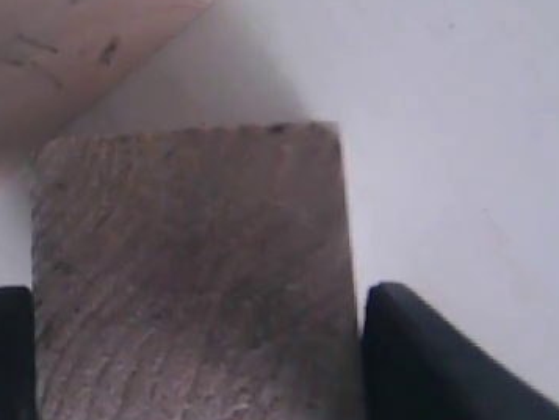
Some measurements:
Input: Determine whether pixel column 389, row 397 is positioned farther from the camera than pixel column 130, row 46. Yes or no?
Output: No
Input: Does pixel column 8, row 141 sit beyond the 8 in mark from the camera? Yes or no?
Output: No
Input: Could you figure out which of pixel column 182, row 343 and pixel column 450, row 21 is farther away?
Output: Pixel column 450, row 21
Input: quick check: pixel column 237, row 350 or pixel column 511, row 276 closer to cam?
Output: Pixel column 237, row 350
